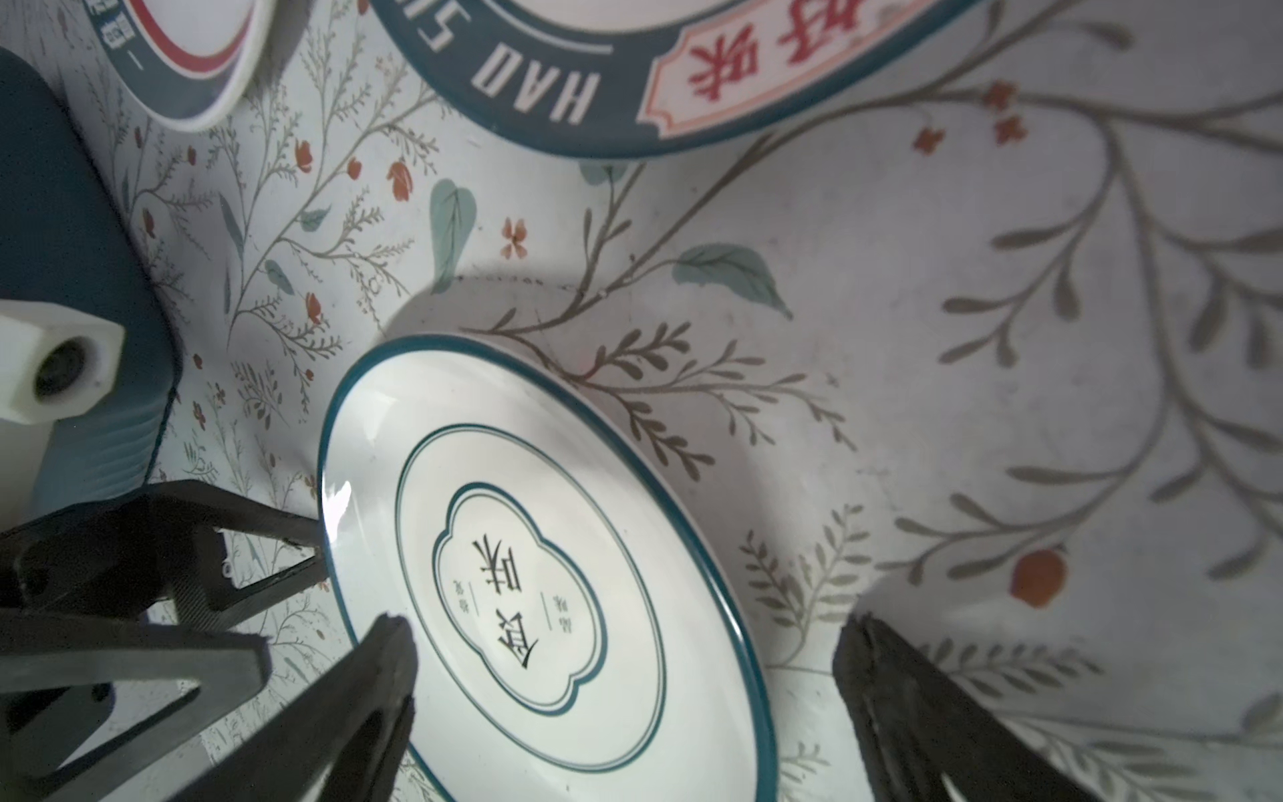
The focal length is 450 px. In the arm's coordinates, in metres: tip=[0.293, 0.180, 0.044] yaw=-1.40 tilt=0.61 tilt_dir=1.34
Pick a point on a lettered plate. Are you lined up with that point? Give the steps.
Lettered plate: pixel (505, 530)
Going straight down, the gripper lands at: (672, 595)
Offset right in the picture ~ -0.059 m
Offset up in the picture ~ -0.002 m
Picture right, in the arm's axes = (cos(yaw), sin(yaw)) = (cos(-1.40), sin(-1.40)) = (0.170, -0.985)
Picture up, in the arm's axes = (-sin(yaw), cos(yaw)) = (0.985, 0.170)
Move = offset right * picture right + offset up * picture up = -0.059 * (0.170, -0.985) + (-0.002) * (0.985, 0.170) = (-0.012, 0.058) m
Goal = tip + move = (0.293, 0.180) + (-0.012, 0.058) = (0.281, 0.238) m
Length of the move = sqrt((-0.012)**2 + 0.058**2) = 0.059 m
Lined up (within 0.02 m)? 0.059 >= 0.02, so no
